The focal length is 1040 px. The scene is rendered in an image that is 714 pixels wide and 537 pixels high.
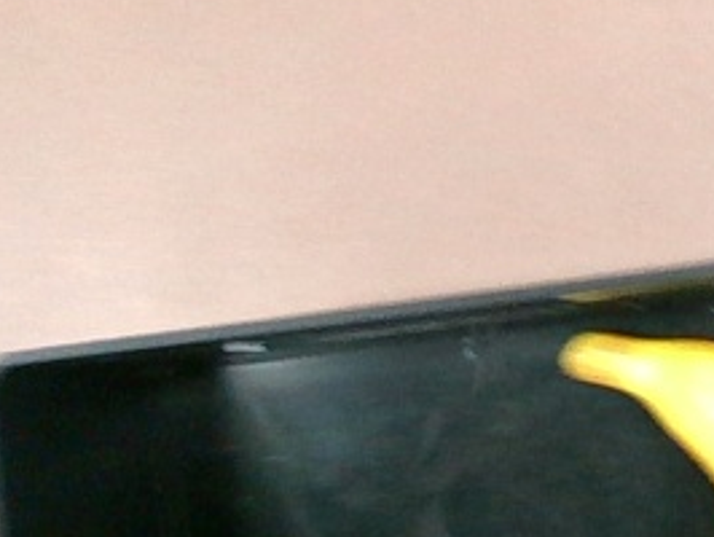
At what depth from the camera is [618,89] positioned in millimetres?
354

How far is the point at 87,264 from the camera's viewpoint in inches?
16.07

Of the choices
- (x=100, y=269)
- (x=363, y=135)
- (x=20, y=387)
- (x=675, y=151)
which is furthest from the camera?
(x=100, y=269)

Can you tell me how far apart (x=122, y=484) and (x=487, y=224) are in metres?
0.153

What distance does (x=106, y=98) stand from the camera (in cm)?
40.5

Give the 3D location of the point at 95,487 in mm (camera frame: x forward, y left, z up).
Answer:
(354, 83, -70)

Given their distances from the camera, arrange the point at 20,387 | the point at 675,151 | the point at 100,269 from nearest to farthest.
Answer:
the point at 20,387 → the point at 675,151 → the point at 100,269

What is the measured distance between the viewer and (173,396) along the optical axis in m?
0.394

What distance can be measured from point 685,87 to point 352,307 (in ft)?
0.465

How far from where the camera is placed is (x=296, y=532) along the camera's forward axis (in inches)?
15.11

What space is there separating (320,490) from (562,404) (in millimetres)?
92

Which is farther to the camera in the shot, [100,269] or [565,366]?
[100,269]

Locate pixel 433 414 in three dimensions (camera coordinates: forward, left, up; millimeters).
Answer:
(370, -28, -51)

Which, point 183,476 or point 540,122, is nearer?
point 540,122

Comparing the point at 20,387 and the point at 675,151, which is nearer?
the point at 20,387

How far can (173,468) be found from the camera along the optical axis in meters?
0.393

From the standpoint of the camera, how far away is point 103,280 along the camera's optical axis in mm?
406

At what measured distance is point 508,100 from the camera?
1.196 ft

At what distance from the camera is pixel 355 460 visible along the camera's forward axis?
0.378 metres

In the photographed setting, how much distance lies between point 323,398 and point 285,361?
0.019 m

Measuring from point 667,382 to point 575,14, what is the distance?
0.132m

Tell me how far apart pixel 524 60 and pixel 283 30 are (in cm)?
9.0

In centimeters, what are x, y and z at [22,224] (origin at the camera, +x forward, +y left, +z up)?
(41.5, 12.5, 1.7)
